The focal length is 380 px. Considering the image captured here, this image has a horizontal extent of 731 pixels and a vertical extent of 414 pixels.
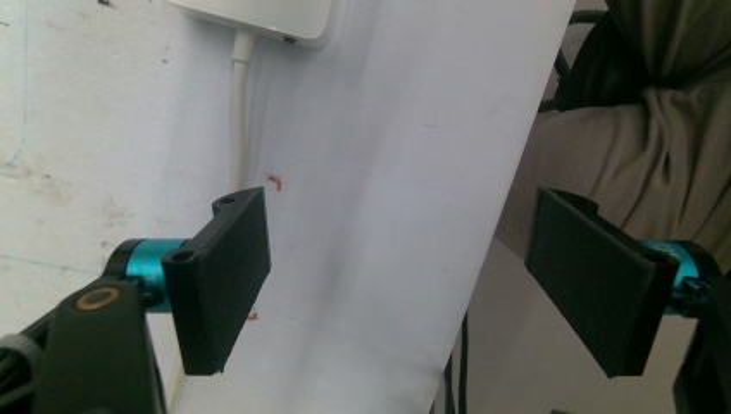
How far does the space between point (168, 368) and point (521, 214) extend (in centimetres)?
34.8

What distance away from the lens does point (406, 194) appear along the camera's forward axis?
0.239 m

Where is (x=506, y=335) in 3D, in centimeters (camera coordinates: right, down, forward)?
(38.9, 35.7, 103.7)

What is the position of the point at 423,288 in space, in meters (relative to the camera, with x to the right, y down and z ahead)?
(0.039, 0.056, 0.256)

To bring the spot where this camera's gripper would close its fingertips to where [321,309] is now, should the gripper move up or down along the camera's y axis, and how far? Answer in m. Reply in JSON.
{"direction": "down", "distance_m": 0.063}

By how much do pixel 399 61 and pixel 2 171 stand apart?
0.823 ft

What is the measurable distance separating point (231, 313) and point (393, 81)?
175mm

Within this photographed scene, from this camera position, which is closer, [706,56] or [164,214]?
[164,214]

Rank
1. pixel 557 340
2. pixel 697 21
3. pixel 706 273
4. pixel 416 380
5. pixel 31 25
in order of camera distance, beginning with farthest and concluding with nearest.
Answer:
pixel 557 340, pixel 697 21, pixel 416 380, pixel 31 25, pixel 706 273

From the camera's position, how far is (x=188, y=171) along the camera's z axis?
0.760ft

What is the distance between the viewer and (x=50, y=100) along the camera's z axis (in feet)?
0.720

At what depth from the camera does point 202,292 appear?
73mm

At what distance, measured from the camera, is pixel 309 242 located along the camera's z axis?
0.245 meters

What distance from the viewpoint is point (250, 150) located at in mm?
230

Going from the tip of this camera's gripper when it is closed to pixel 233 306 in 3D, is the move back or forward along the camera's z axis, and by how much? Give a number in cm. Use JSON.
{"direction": "back", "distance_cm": 2.7}

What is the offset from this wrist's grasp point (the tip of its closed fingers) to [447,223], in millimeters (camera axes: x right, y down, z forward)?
(44, 3, 131)

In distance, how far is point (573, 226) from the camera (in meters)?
0.092

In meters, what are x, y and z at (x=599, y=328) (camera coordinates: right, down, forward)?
(0.052, 0.027, 0.082)

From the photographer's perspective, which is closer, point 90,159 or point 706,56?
point 90,159

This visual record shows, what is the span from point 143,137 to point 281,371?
18.3 cm

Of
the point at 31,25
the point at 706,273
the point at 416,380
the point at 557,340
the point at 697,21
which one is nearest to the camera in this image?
the point at 706,273

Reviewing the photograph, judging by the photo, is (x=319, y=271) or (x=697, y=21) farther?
(x=697, y=21)

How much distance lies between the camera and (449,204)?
241 millimetres

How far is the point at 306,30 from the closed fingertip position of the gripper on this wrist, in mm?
127

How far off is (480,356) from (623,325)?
1.091 meters

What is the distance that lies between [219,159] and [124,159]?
0.058m

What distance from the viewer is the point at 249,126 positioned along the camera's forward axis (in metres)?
0.226
